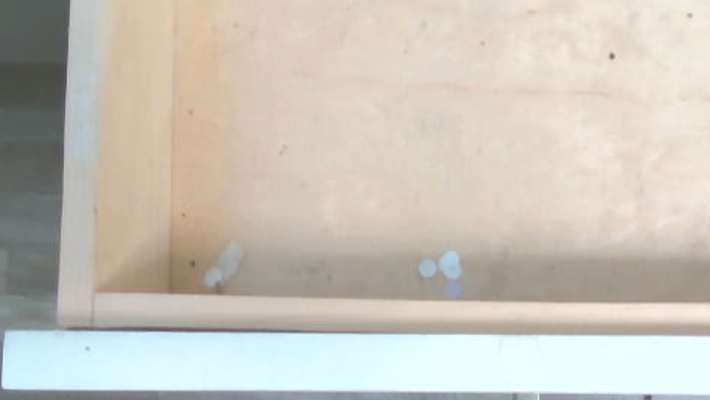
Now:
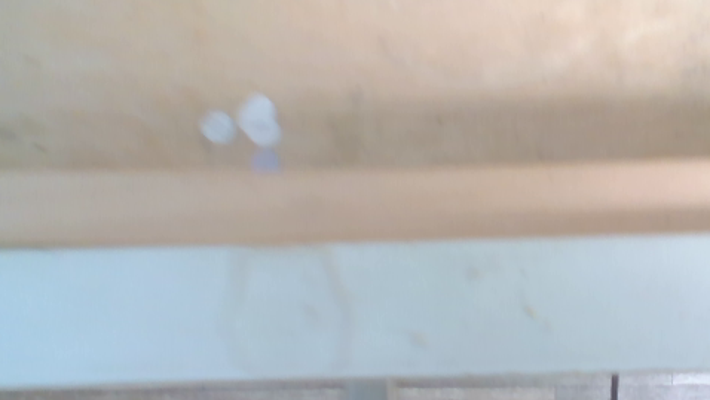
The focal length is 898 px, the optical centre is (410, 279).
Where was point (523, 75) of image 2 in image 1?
[599, 243]
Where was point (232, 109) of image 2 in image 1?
[436, 258]
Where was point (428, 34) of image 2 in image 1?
[546, 220]
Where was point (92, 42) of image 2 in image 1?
[361, 220]
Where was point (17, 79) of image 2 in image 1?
[319, 239]
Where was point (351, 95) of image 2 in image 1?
[502, 252]
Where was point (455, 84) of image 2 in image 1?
[561, 247]
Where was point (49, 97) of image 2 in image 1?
[336, 249]
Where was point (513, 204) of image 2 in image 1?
[610, 319]
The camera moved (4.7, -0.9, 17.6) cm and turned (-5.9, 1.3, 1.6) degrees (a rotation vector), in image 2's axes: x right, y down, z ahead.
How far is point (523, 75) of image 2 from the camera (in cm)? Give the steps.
In image 1: (599, 243)
Lens distortion: small
With the camera's turn undone = (599, 243) rotated by (5.9, -1.3, -1.6) degrees = (577, 145)
Shift in y = 145 - 75 = 70 px
Pixels from centre = 145 - 279 = -134 px
Depth = (focal length × move down - pixels from centre × move ahead) / shift = (898 × (-0.9) - (-134) × 17.6) / 70 = (-808.2 - (-2358.4)) / 70 = 1550.2 / 70 = 22.1 cm
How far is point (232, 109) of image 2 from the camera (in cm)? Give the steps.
In image 1: (436, 258)
Lens distortion: small
With the camera's turn undone = (436, 258) rotated by (5.9, -1.3, -1.6) degrees = (414, 165)
Shift in x = 414 - 232 = 182 px
Pixels from centre = 414 - 410 = 4 px
Depth = (focal length × move right - pixels from centre × move ahead) / shift = (898 × 4.7 - 4 × 17.6) / 182 = (4220.6 - 70.4) / 182 = 4150.2 / 182 = 22.8 cm
